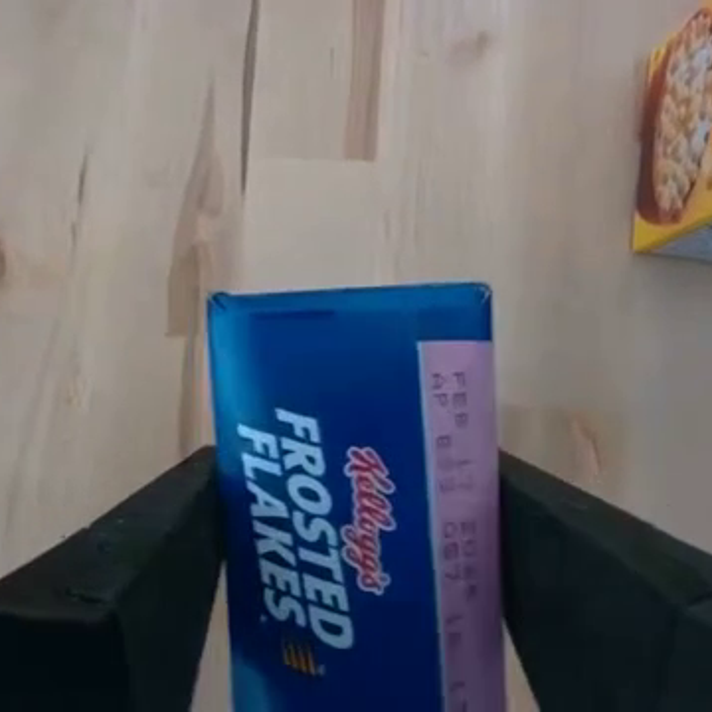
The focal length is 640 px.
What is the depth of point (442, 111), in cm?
21.8
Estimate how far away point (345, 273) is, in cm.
21.4
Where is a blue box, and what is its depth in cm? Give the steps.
Location: (355, 398)
Edge pixels: (224, 509), (496, 496)
Apparent span = √((496 − 224)² + (509 − 496)²) = 272 px
True span ≈ 3.8 cm
Depth = focal length × true span / apparent span = 640 × 3.8 / 272 = 8.9 cm
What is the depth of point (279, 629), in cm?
8.9
